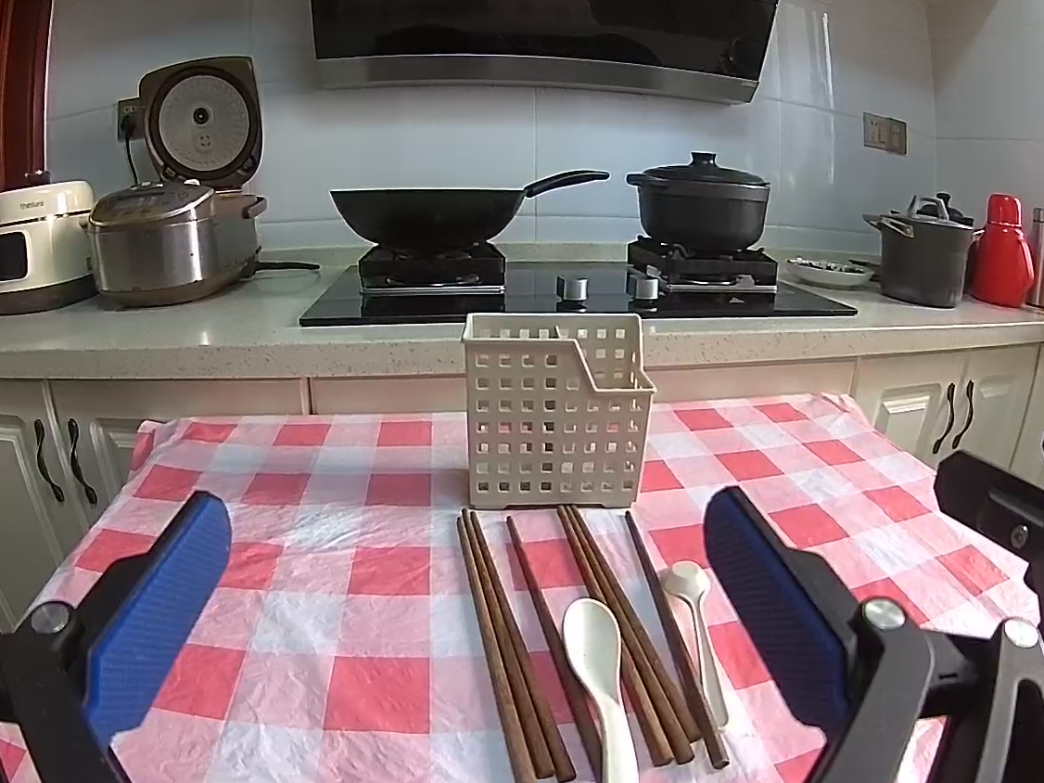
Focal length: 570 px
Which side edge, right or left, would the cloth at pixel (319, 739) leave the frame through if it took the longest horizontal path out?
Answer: Right
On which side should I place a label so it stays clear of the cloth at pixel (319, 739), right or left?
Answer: Right
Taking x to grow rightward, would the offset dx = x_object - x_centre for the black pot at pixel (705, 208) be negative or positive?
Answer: Positive
